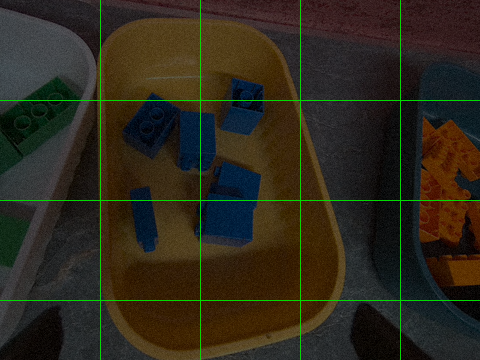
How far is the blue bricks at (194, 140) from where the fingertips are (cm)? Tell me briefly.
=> The blue bricks at (194, 140) is 17.2 centimetres away.
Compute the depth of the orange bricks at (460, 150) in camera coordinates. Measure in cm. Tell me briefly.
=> 34.0 centimetres or so.
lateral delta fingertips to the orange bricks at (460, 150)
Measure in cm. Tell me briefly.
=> Looks like 29.7 centimetres right.
